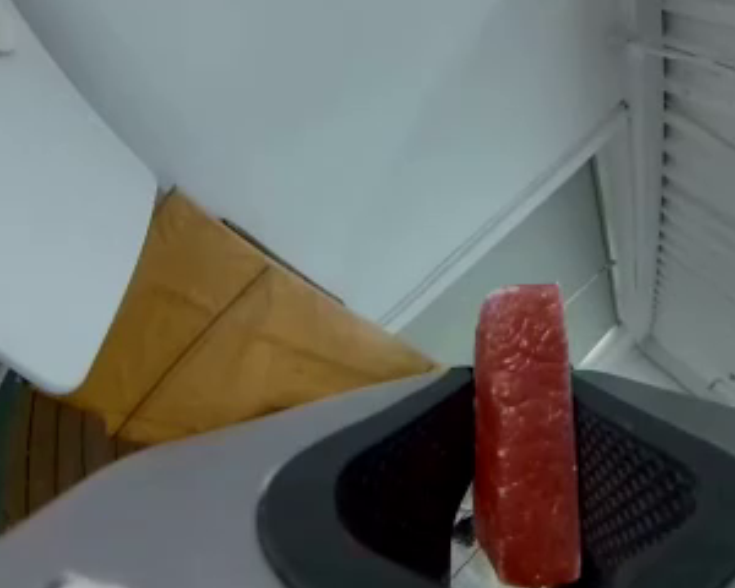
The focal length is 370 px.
camera range to point <280, 8> (centimetres): 78.4
closer one (point <662, 260>, point <322, 148>): point <322, 148>
Euclidean point <491, 20>–point <322, 148> (centimetres): 69.4
depth reading for point <523, 466> (centimetres): 9.1
camera depth of point <233, 82> (centimetres): 88.0
depth to point <491, 20> (centimetres): 93.7
